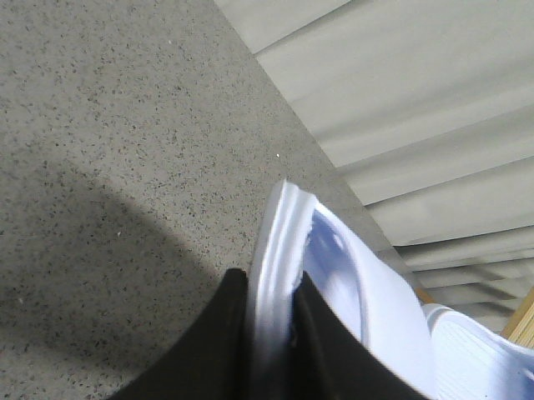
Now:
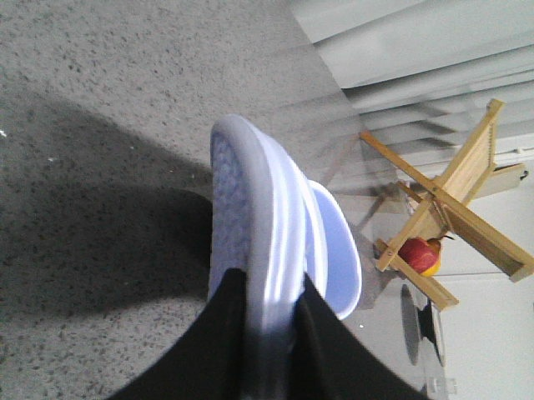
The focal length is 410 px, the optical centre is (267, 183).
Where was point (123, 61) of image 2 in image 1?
[221, 212]
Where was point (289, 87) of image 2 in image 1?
hidden
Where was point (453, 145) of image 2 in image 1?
[514, 311]
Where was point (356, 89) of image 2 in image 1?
[409, 247]
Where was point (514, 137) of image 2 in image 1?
out of view
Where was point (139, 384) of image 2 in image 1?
on the gripper
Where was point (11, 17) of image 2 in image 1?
[167, 185]
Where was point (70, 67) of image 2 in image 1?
[191, 214]
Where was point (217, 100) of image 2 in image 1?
hidden
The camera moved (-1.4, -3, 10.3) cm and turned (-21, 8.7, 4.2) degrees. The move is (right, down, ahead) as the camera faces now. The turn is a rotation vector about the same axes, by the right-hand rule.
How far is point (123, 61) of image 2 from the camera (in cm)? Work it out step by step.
Same point in image 1: (221, 212)
Lens distortion: small
With the camera's turn undone = (221, 212) rotated by (21, -8.7, -4.2) degrees = (149, 62)
Disparity in x = 149 - 123 = 26 px
Pixels from centre = 149 - 267 = -118 px
Depth = (focal length * move right - pixels from centre * move ahead) / disparity = (410 * (-1.4) - (-118) * 10.3) / 26 = (-574 - (-1215.4)) / 26 = 641.4 / 26 = 24.7 cm
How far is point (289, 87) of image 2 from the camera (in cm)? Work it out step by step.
Same point in image 1: hidden, so can't triangulate
Depth by eye ≈ 53.1 cm
